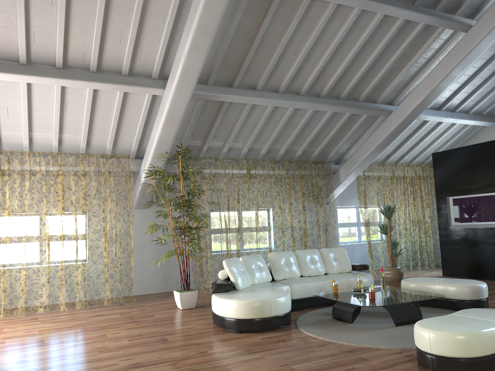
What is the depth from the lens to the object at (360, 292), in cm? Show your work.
Edges: (352, 292), (368, 292)
True span parallel to the image plane ≈ 19.9 cm
Span in the image = 368 - 352 = 16 px
Focal length ≈ 430 px
Distance = focal length · true span / span in the image = 430 · 19.9 / 16 = 534.8 cm
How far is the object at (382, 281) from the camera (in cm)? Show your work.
Edges: (381, 267), (383, 295)
True span parallel to the image plane ≈ 34.0 cm
Span in the image = √((383 - 381)² + (295 - 267)²) = 28 px
Distance = focal length · true span / span in the image = 430 · 34.0 / 28 = 522.1 cm
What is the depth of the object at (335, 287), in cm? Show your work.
Edges: (333, 279), (335, 294)
True span parallel to the image plane ≈ 20.0 cm
Span in the image = √((335 - 333)² + (294 - 279)²) = 15 px
Distance = focal length · true span / span in the image = 430 · 20.0 / 15 = 573.3 cm
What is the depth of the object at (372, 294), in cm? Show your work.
Edges: (372, 284), (373, 302)
True span parallel to the image plane ≈ 19.5 cm
Span in the image = √((373 - 372)² + (302 - 284)²) = 18 px
Distance = focal length · true span / span in the image = 430 · 19.5 / 18 = 465.8 cm
